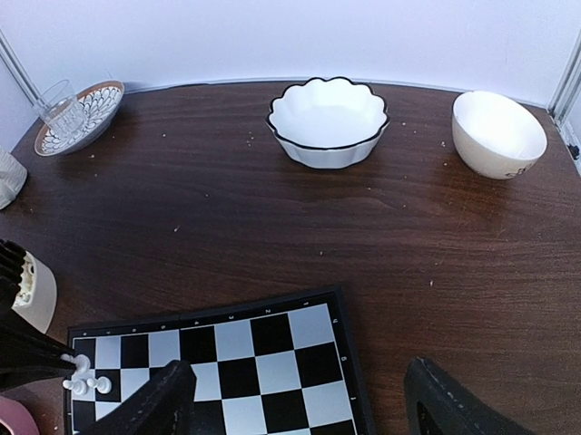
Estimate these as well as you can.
Prompt: How far is it, along the gripper's heading, from the fingertips to the scalloped white bowl at x=328, y=122 in centimeters?
Response: 33.0

Prompt: Quick check: fingertips to the board at x=275, y=362, along the approach axis, how far in centimeters?
Response: 9.3

Prompt: so is the scalloped white bowl at x=328, y=122 left of the tool tip or what
True or false?
Response: false

Prompt: Please report the up or down distance, in the wrist camera image, between the gripper's pointing line and the scalloped white bowl at x=328, y=122. (in centimeters)
Response: 4.3 up

Prompt: Looking at this frame, should the TCP go left to align with the board at x=275, y=362? True or false?
Response: true

